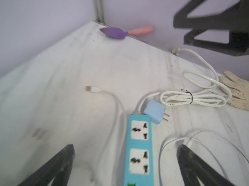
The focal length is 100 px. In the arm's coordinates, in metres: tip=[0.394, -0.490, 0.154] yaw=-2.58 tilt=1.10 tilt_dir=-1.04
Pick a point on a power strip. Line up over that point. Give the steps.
Power strip: pixel (139, 144)
Spot straight below the gripper: (125, 161)
Error right in the image ≈ 0.029 m
Error up in the image ≈ 0.028 m
Image right, in the arm's axes = (cos(yaw), sin(yaw)) = (cos(-2.58), sin(-2.58)) = (-0.846, -0.533)
Image up, in the arm's axes = (-sin(yaw), cos(yaw)) = (0.533, -0.846)
Move = error right · image right + error up · image up = 0.029 · (-0.846, -0.533) + 0.028 · (0.533, -0.846) = (-0.010, -0.039) m
New position = tip + move = (0.394, -0.490) + (-0.010, -0.039) = (0.384, -0.529) m
Length of the move = √((-0.010)² + (-0.039)²) = 0.040 m
Already lined up (within 0.02 m)? 0.040 ≥ 0.02, so no
